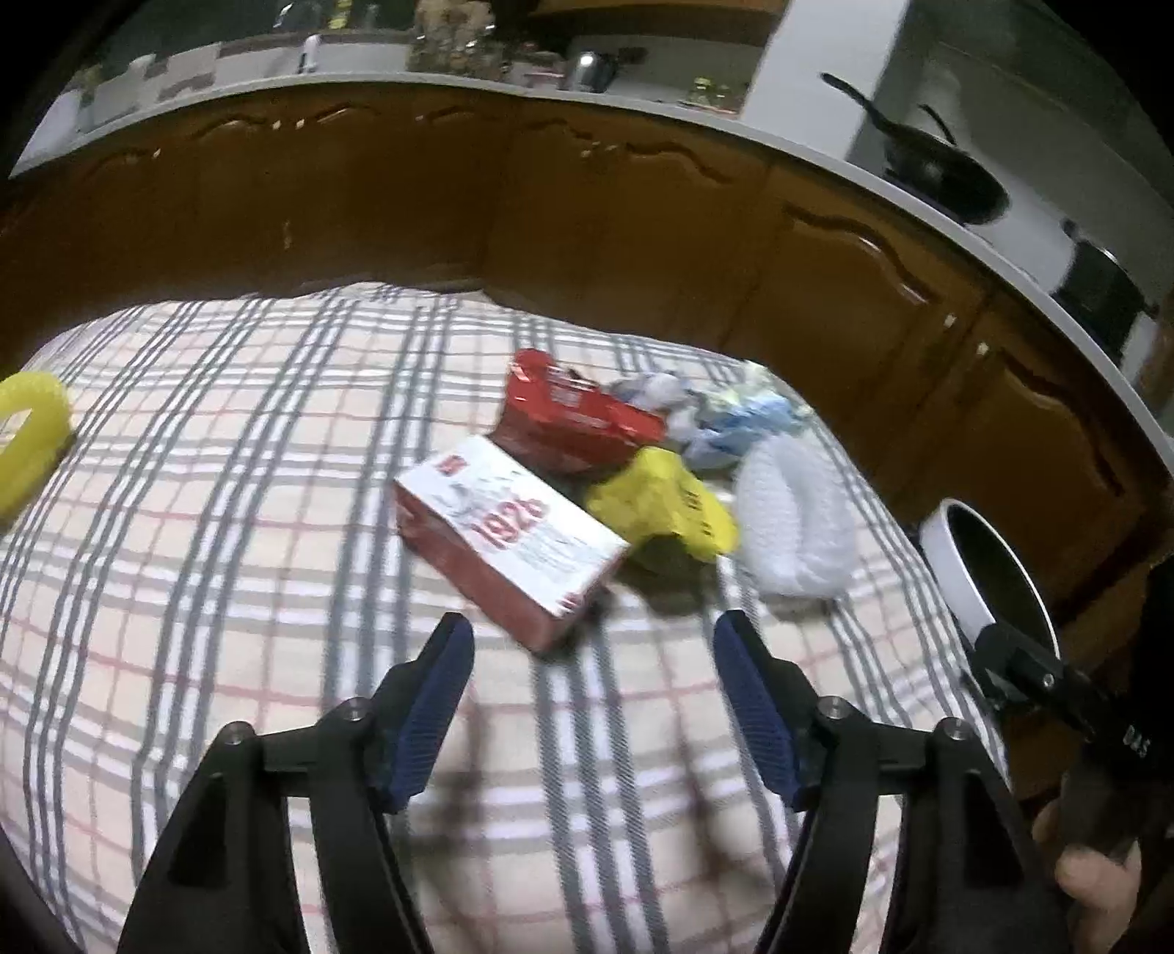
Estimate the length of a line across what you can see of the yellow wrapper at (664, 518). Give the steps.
True span ≈ 5.4 cm
Opposite edges: (622, 470), (702, 560)
Apparent span = √((702 − 622)² + (560 − 470)²) = 120 px
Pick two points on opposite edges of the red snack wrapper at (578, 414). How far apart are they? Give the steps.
True span ≈ 5.0 cm
Opposite edges: (547, 471), (596, 384)
Apparent span = √((596 − 547)² + (471 − 384)²) = 100 px
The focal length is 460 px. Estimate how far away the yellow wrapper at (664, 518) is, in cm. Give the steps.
Depth = focal length × true span ÷ apparent span = 460 × 5.4 ÷ 120 = 20.7 cm
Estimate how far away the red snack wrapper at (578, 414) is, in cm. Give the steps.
Depth = focal length × true span ÷ apparent span = 460 × 5.0 ÷ 100 = 23.0 cm
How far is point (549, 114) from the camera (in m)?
0.932
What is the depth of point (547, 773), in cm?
14.0
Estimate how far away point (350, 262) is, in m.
1.068
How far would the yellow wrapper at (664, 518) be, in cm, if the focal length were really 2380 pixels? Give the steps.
Depth = focal length × true span ÷ apparent span = 2380 × 5.4 ÷ 120 = 107.1 cm
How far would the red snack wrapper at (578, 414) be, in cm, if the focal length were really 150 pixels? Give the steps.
Depth = focal length × true span ÷ apparent span = 150 × 5.0 ÷ 100 = 7.5 cm
